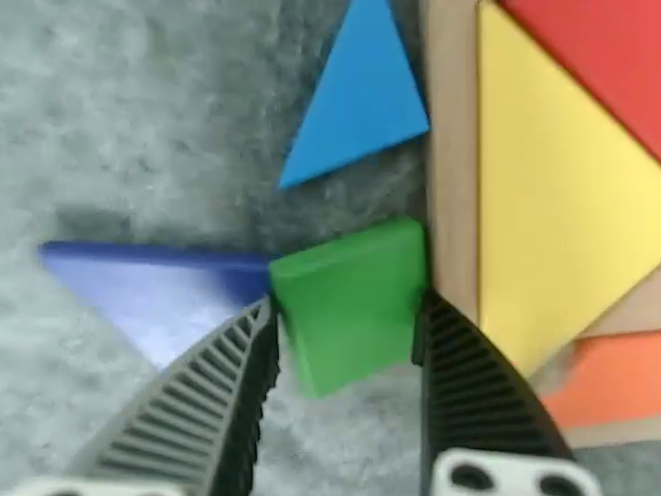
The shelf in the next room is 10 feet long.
Can you tell how far point <407, 294> is from the camera? In centimetres, please. Roughly is fine. Say it as you would aloud.

twelve centimetres

Looking at this photo, what's the depth of the light blue triangle at <363, 90>? In centimetres, please. Roughly is fine. Say it as you would aloud.

ten centimetres

Let me know the depth of the green square at <350, 304>. In centimetres, please. Roughly is fine. Say it as you would aloud.

eleven centimetres

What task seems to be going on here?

The gripper is handling pieces of a tangram-like shape puzzle.

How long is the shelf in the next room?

10 feet

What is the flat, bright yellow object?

A triangular puzzle piece

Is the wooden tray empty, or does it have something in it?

It has pieces in it

